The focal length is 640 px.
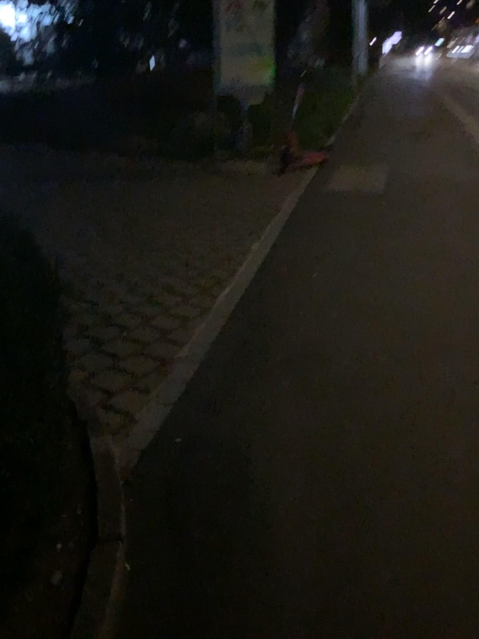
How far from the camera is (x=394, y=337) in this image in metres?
3.41

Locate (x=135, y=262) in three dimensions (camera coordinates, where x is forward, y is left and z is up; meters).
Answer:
(4.61, 0.75, 0.41)

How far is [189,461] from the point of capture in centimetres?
242

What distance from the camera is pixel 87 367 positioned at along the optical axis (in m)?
3.08

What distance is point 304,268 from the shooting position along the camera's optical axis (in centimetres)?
451

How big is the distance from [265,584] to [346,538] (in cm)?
32

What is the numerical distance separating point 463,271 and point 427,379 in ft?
5.50

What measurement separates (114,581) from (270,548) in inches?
19.4

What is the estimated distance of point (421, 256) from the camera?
15.4 ft

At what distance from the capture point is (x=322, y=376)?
9.89 feet

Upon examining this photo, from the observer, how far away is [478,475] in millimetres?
2310

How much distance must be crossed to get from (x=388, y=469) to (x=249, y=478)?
0.51 meters

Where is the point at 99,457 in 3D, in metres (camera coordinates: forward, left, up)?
(2.32, 0.50, -0.49)

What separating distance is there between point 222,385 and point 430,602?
4.59 feet

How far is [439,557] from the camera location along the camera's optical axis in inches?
76.8

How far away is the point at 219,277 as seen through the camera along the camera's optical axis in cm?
436

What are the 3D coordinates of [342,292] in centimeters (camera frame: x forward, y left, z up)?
(405, -66, 17)
